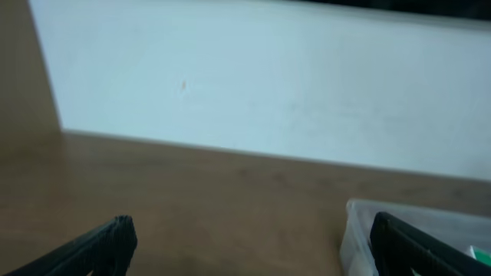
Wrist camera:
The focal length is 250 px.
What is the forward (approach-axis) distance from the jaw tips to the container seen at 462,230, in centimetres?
Around 20.2 cm forward.

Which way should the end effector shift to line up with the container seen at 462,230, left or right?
The container seen at 462,230? right.

